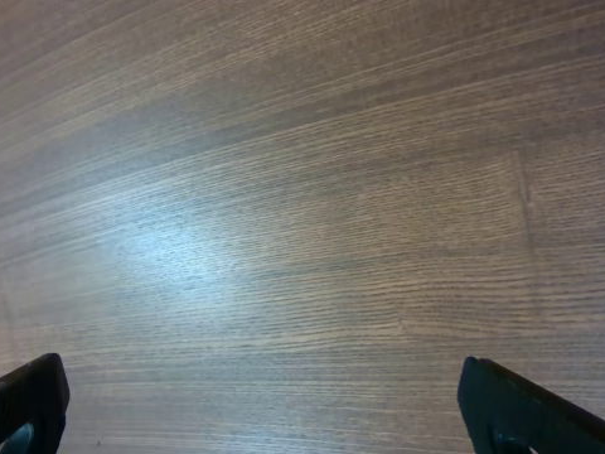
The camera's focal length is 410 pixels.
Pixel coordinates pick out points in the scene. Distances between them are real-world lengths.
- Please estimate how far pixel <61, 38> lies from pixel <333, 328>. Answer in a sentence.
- The direct distance between pixel <61, 38> and pixel <333, 328> works out to 34.7 cm.
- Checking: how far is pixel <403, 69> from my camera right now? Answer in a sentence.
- The camera is separated from pixel <403, 69> by 25.9 cm.
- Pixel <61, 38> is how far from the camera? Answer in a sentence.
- The z-distance from the camera to pixel <61, 38> is 35.3 cm.
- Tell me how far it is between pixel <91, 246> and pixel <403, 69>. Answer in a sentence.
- Pixel <91, 246> and pixel <403, 69> sit about 28.0 cm from each other.
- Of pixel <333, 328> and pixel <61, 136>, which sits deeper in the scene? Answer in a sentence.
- Comparing pixel <333, 328> with pixel <61, 136>, the object at greater depth is pixel <61, 136>.
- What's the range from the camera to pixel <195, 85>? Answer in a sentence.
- The scene depth at pixel <195, 85> is 30.7 cm.
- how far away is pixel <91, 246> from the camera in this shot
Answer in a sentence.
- Along the camera's viewing axis, pixel <91, 246> is 33.6 cm out.
